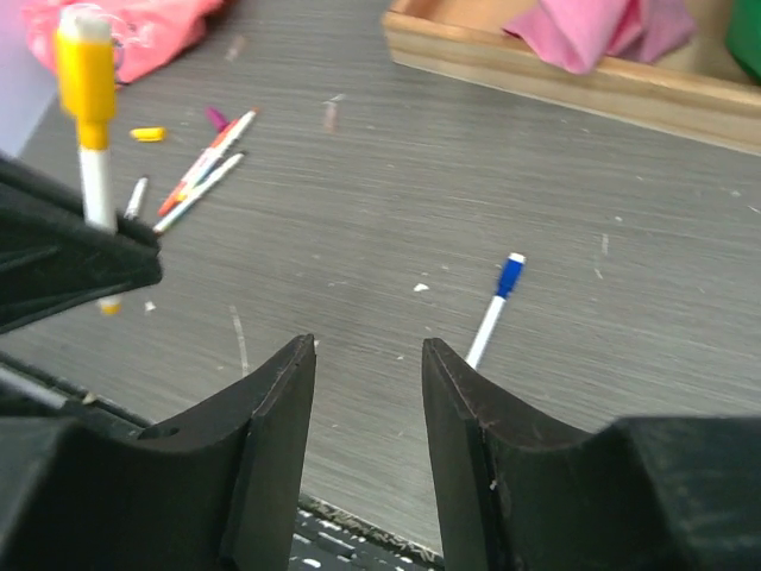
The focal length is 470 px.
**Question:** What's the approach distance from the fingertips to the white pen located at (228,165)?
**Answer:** Roughly 343 mm ahead of the tips.

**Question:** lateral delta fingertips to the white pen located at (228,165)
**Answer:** About 155 mm to the left.

